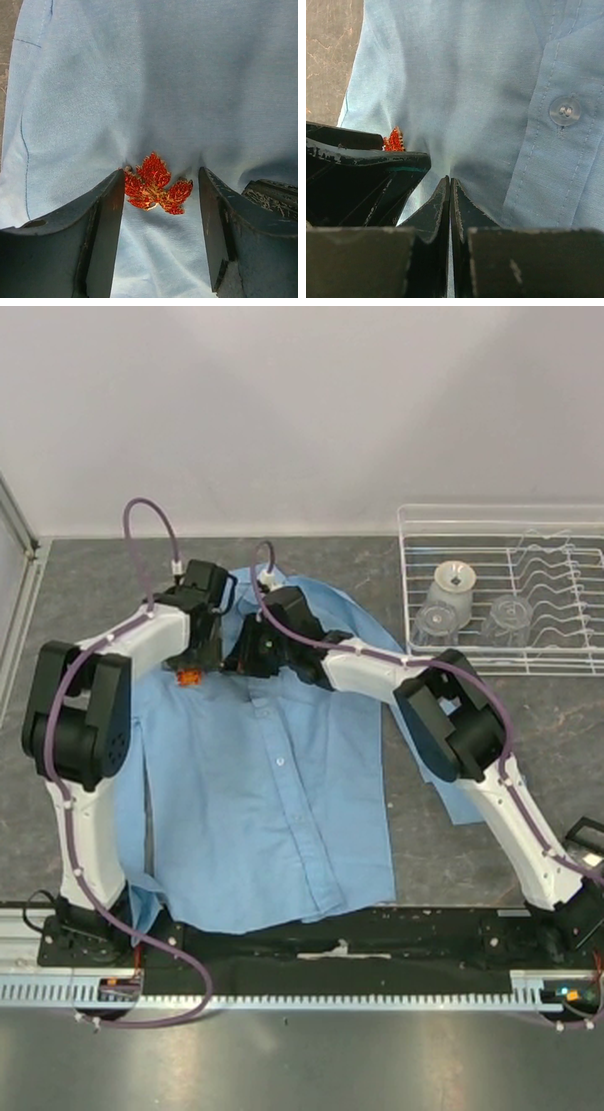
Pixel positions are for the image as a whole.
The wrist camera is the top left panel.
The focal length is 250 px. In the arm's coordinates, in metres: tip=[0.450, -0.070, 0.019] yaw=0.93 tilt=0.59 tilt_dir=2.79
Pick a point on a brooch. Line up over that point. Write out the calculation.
Brooch: pixel (156, 183)
Spot straight below the gripper: (161, 175)
Offset right in the image ≈ -0.003 m
Offset up in the image ≈ -0.005 m
Image right, in the arm's axes = (cos(yaw), sin(yaw)) = (cos(0.93), sin(0.93)) = (0.598, 0.802)
Image up, in the arm's axes = (-sin(yaw), cos(yaw)) = (-0.802, 0.598)
Move = offset right × image right + offset up × image up = -0.003 × (0.598, 0.802) + (-0.005) × (-0.802, 0.598) = (0.002, -0.005) m
Target = tip + move = (0.450, -0.070) + (0.002, -0.005) = (0.452, -0.075) m
Distance to move = √(0.002² + (-0.005)²) = 0.005 m
Lined up to begin with (within 0.02 m)? 0.005 < 0.02, so yes
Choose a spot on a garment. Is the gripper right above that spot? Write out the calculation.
Garment: pixel (213, 84)
Spot straight below the gripper: (161, 175)
Offset right in the image ≈ 0.027 m
Offset up in the image ≈ 0.053 m
Image right, in the arm's axes = (cos(yaw), sin(yaw)) = (cos(0.93), sin(0.93)) = (0.598, 0.802)
Image up, in the arm's axes = (-sin(yaw), cos(yaw)) = (-0.802, 0.598)
Move = offset right × image right + offset up × image up = 0.027 × (0.598, 0.802) + 0.053 × (-0.802, 0.598) = (-0.026, 0.053) m
Target = tip + move = (0.450, -0.070) + (-0.026, 0.053) = (0.424, -0.017) m
Distance to move = √((-0.026)² + 0.053²) = 0.059 m
Lined up (within 0.02 m)? 0.059 ≥ 0.02, so no
